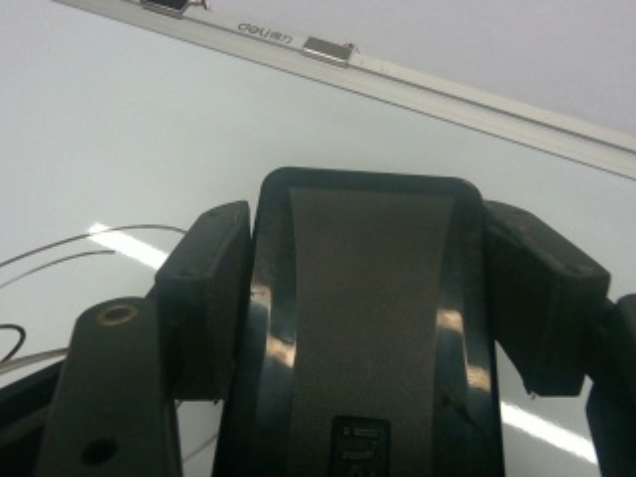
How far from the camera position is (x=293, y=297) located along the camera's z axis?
0.274 ft

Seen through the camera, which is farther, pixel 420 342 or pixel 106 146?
pixel 106 146

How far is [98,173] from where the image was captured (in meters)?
0.14

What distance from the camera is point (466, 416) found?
7.1cm

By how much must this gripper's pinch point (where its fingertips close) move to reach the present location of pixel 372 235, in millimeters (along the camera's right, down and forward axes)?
(-1, -7, -23)

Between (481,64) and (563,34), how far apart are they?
0.146 ft

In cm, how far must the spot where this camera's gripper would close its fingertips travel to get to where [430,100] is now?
7.5

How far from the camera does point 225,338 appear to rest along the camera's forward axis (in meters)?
0.08

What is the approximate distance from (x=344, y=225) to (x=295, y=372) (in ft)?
0.10

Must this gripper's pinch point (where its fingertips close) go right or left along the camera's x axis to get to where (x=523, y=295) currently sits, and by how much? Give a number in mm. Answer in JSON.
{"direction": "right", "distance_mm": 25}

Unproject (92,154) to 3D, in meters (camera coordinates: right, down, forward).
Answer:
(-0.076, -0.029, 0.147)

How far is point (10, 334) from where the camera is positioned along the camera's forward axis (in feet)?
0.39

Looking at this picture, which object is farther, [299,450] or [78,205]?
[78,205]

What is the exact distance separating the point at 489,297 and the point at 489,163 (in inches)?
2.82

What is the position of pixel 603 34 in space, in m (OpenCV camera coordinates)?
(0.127, -0.090, 0.186)

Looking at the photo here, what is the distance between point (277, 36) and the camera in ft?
0.54

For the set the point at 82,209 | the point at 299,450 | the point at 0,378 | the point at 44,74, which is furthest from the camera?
the point at 44,74

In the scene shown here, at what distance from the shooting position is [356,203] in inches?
3.65

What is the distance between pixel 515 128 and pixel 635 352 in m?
0.11

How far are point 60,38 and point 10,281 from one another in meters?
0.10

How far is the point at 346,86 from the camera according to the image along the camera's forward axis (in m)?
0.16

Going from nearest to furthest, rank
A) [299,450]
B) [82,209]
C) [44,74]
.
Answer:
[299,450], [82,209], [44,74]

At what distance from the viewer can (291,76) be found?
16.0 centimetres

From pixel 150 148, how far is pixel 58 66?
2.24 inches

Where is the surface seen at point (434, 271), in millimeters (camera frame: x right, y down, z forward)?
(23, 6, 85)

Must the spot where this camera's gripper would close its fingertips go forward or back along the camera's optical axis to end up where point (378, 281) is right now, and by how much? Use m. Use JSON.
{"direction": "back", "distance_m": 0.028}

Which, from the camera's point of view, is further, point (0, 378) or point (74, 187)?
point (74, 187)
